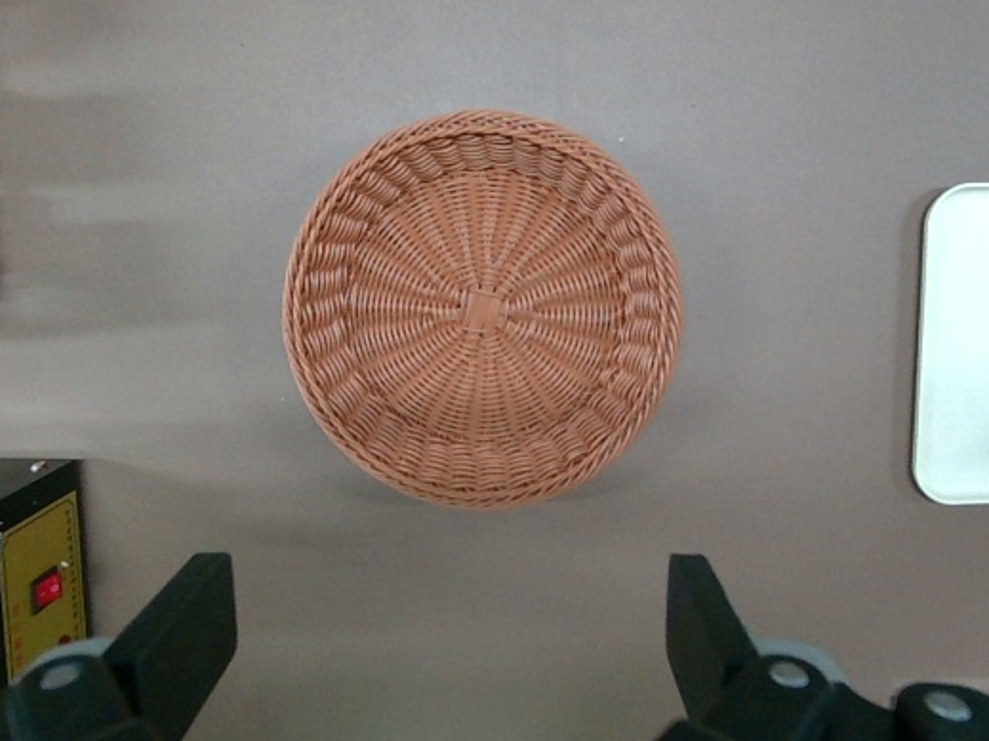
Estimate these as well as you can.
Along the line the hand is pointing, how far ahead of the fingertips does the basket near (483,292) lie? (in millimeters) Roughly is fine. Say it as you would aloud.
Answer: Four hundred twenty-eight millimetres
To center the gripper's aim on the basket, which vertical direction in the camera picture?
Answer: Up
